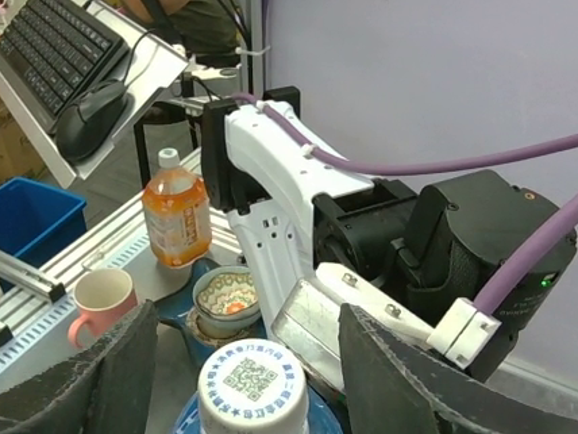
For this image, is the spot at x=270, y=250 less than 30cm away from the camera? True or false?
False.

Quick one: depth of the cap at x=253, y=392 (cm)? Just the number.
13.6

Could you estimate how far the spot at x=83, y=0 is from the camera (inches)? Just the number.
28.7

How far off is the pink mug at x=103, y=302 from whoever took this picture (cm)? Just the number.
73.4

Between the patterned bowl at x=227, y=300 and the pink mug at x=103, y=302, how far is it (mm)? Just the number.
179

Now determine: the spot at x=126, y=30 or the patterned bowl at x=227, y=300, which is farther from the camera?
patterned bowl at x=227, y=300

